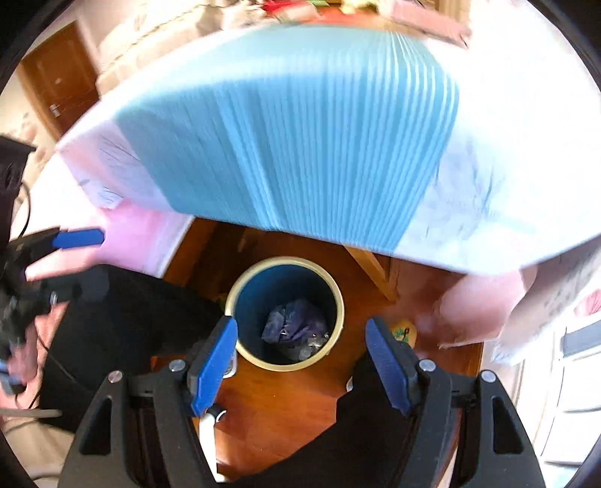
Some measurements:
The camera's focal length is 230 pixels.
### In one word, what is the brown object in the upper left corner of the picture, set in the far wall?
Door

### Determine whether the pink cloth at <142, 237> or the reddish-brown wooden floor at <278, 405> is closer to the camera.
The closer one is the pink cloth.

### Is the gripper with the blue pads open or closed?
It is open

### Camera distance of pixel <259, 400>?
Estimated at 57.9 centimetres.

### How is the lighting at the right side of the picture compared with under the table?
The right side is bright and washed out, while the area under the table is darker.

